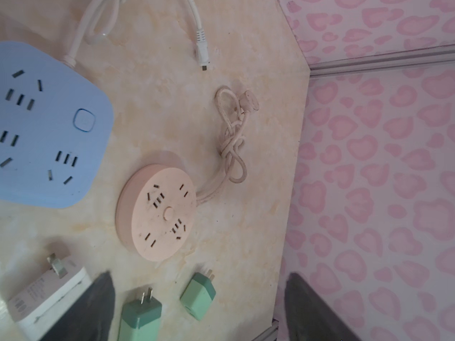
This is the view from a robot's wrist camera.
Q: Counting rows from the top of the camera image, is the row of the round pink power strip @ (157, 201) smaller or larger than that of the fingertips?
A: The row number is smaller for the round pink power strip @ (157, 201).
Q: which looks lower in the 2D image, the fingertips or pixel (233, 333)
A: Pixel (233, 333) is lower in the 2D image.
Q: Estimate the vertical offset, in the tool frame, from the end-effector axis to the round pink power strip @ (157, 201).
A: Move 7.7cm down.
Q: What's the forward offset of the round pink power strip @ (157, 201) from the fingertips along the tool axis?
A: Looks like 14.7cm.
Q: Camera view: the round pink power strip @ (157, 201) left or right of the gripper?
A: Left for the round pink power strip @ (157, 201).
